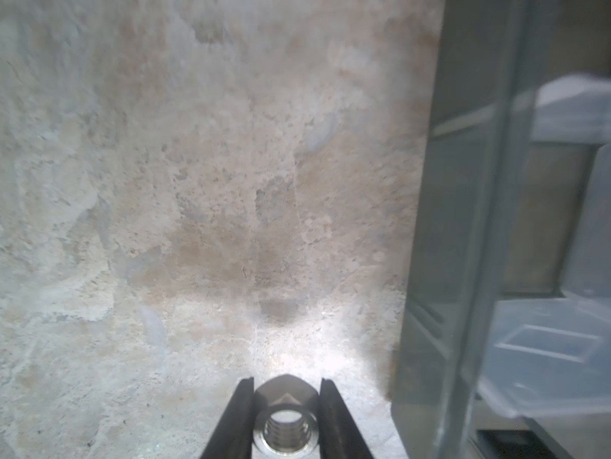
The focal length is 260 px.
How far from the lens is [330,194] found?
114mm

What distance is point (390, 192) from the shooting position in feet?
0.382

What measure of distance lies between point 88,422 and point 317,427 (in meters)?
0.134

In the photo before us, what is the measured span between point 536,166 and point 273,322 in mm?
130

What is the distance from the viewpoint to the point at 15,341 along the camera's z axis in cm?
11.3

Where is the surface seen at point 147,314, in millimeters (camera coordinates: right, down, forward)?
(-77, 38, 116)

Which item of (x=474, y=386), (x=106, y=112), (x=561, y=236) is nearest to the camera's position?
(x=474, y=386)

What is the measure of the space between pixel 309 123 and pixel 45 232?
125 mm

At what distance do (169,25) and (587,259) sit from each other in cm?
19.9

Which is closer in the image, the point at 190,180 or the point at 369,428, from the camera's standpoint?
the point at 190,180

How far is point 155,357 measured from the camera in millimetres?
120

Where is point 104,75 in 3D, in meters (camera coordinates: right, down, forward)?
(-0.080, -0.057, 0.099)

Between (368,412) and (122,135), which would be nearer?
(122,135)

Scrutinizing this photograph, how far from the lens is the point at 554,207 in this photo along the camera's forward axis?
0.120 metres

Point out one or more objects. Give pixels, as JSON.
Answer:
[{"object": "domed silver nut", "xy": [285, 417]}]

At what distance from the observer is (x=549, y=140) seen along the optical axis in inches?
4.53

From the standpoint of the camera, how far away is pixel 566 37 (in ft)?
0.359

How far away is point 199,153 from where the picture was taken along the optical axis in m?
0.107
